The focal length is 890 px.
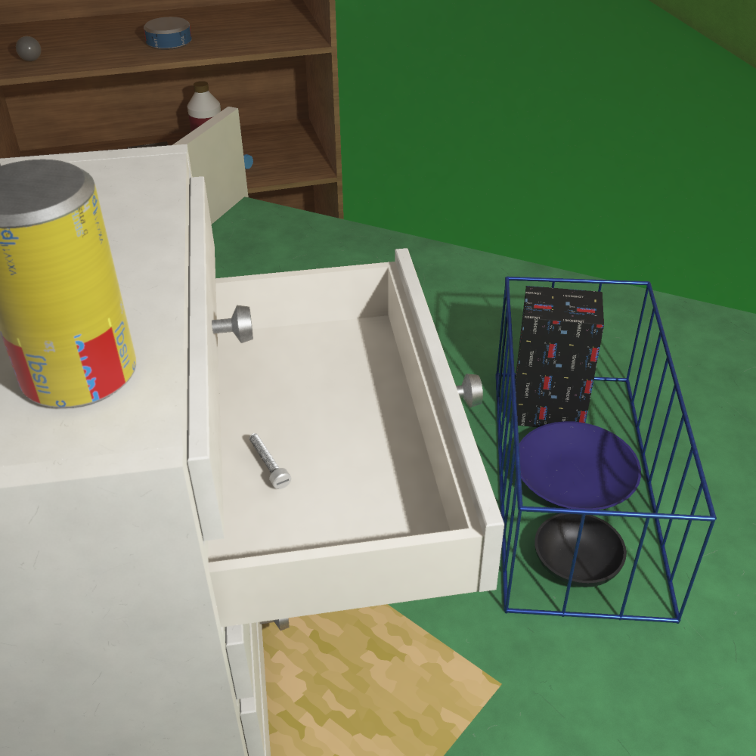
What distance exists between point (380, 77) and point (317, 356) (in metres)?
3.089

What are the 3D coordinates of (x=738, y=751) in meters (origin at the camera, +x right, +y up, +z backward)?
(0.331, -0.343, -0.816)

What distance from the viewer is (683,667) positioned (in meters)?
0.882

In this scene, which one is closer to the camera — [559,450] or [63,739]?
[63,739]

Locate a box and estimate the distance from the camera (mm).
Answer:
[557, 354], 1071 mm

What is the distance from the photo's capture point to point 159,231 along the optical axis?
2.108 feet

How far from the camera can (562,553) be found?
0.988 meters

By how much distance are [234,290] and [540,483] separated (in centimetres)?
46.3

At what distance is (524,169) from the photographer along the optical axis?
3007 mm

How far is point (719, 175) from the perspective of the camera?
116.68 inches

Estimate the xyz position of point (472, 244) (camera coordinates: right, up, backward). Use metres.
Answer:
(0.280, 0.397, -2.641)

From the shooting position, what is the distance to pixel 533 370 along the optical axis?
109.2 centimetres

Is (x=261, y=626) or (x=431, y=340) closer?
(x=431, y=340)

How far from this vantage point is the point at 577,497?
105.1 cm

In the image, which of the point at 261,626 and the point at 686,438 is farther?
the point at 686,438

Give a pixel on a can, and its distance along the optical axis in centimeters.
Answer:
(60, 287), 44.4 centimeters

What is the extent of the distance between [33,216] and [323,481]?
0.335 meters

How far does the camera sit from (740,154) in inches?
121.17

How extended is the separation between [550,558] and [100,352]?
64.3 cm
